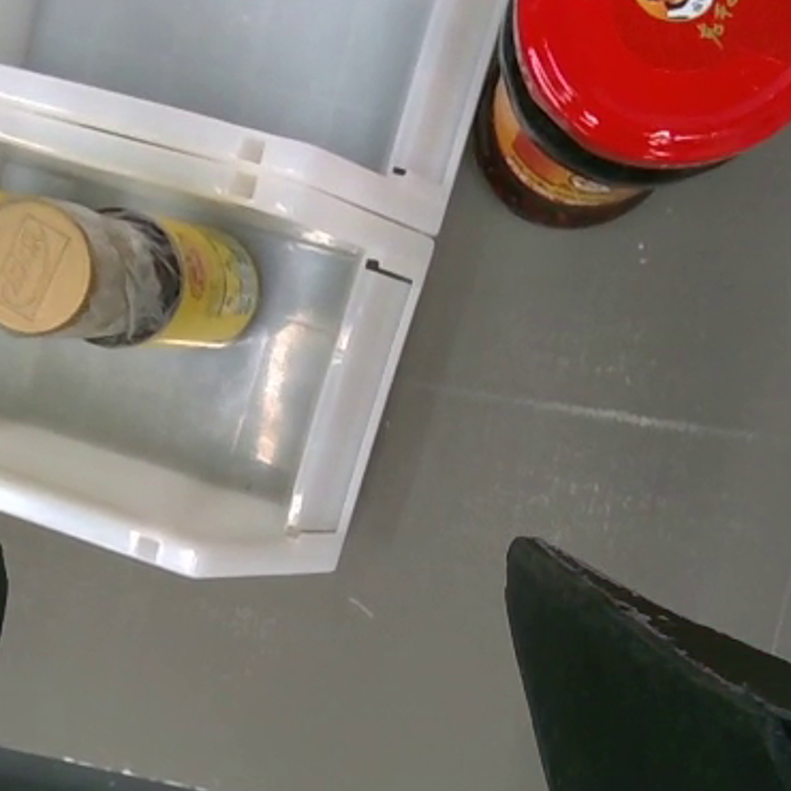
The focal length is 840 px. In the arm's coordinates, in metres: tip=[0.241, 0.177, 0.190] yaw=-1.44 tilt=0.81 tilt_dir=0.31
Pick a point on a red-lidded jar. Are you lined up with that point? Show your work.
Red-lidded jar: at (693, 30)
Spot straight below the gripper: (329, 470)
Error right in the picture ≈ 0.081 m
Error up in the picture ≈ 0.100 m
Picture right, in the arm's axes = (cos(yaw), sin(yaw)) = (cos(-1.44), sin(-1.44)) = (0.130, -0.991)
Picture up, in the arm's axes = (-sin(yaw), cos(yaw)) = (0.991, 0.130)
Move = error right * picture right + error up * picture up = 0.081 * (0.130, -0.991) + 0.100 * (0.991, 0.130) = (0.110, -0.067) m
Goal = tip + move = (0.241, 0.177) + (0.110, -0.067) = (0.351, 0.110) m
Distance to move = sqrt(0.110^2 + (-0.067)^2) = 0.129 m
Lined up (within 0.02 m)? 0.129 >= 0.02, so no
